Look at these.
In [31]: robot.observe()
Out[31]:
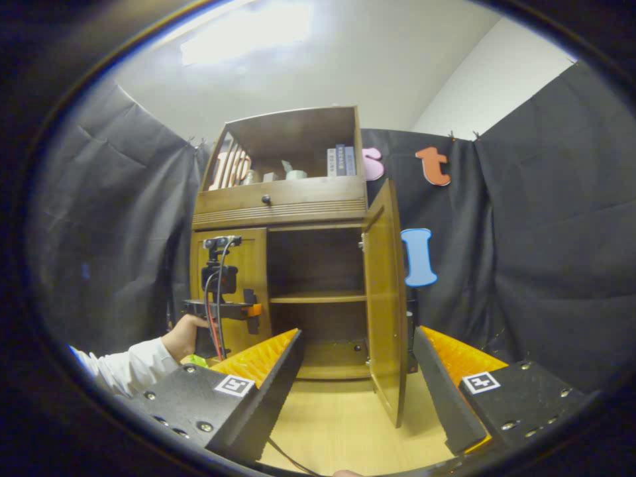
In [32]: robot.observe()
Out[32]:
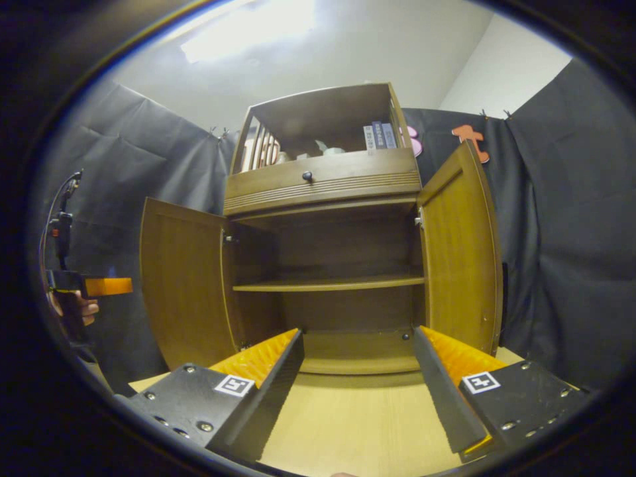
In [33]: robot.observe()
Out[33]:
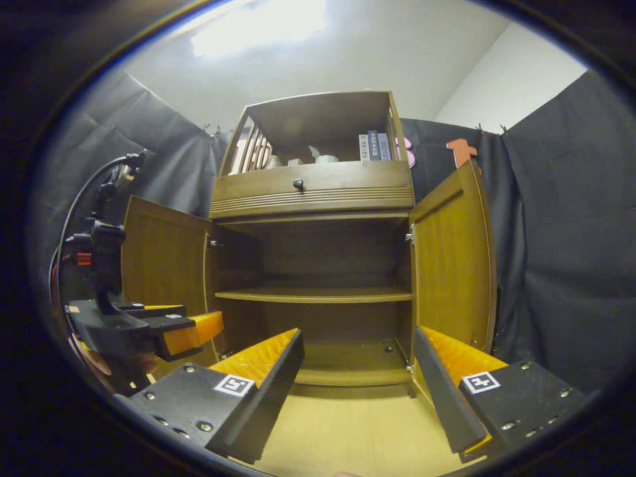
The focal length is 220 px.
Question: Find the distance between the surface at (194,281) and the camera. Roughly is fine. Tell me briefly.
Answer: 49 cm, roughly.

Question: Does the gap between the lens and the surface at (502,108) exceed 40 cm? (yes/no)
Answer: yes

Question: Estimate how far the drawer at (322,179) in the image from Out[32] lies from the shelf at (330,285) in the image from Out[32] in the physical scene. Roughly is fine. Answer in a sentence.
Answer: It's about 32 cm.

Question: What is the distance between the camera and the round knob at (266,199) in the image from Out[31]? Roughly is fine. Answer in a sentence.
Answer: I'd estimate 60 cm.

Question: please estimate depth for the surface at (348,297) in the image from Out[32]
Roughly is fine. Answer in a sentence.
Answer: The surface at (348,297) in the image from Out[32] sits about 86 cm away.

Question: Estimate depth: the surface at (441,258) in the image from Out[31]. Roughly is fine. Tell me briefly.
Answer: Roughly 89 cm from the viewpoint.

